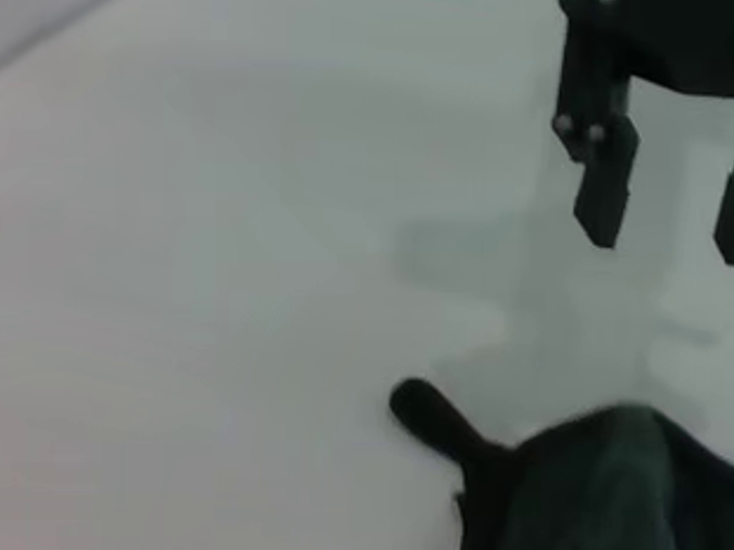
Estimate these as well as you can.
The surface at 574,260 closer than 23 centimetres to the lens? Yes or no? No
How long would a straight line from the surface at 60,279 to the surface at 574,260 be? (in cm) ~19.9 centimetres
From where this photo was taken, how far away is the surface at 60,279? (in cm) I'd say 56.1 centimetres.
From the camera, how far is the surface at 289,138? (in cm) Depth: 66.1 centimetres.
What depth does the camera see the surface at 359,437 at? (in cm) It's about 47.4 centimetres away.
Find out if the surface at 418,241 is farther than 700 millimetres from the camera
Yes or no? No
